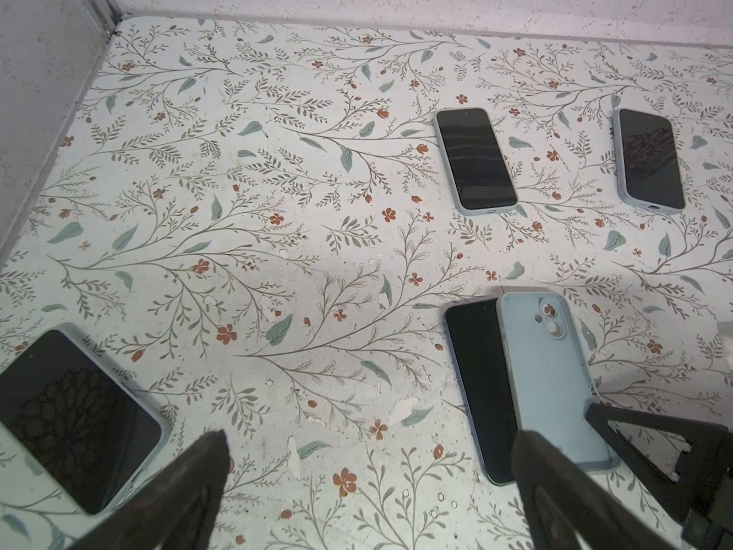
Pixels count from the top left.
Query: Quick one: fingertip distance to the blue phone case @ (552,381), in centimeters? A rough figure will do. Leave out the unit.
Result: 26
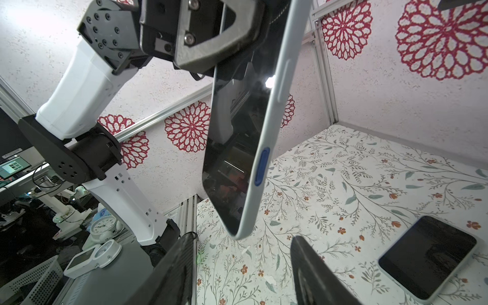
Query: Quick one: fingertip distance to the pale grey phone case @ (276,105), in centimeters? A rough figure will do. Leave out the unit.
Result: 7
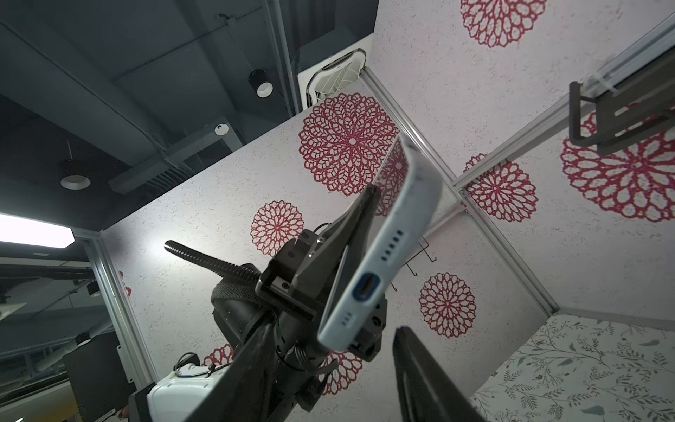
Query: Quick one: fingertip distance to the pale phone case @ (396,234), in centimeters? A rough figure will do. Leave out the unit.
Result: 5
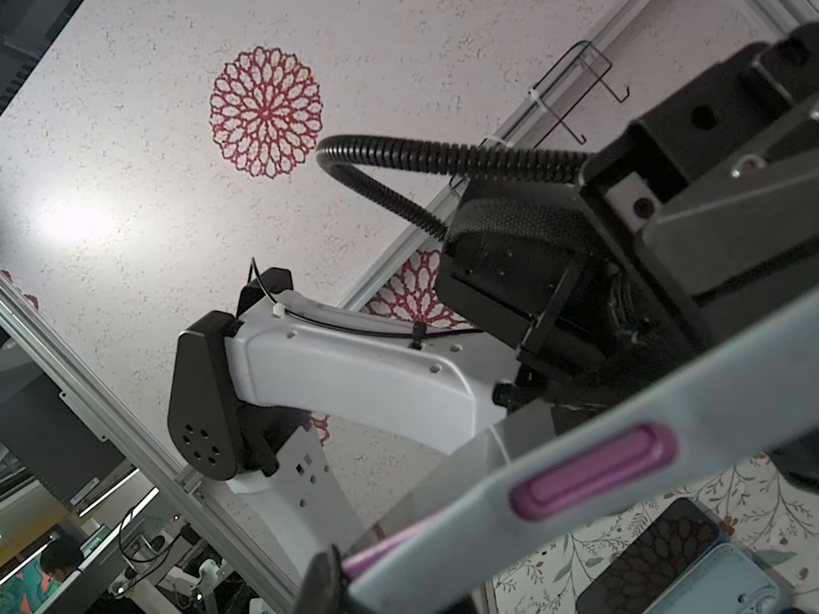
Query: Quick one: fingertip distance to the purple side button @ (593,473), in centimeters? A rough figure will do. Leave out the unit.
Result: 5
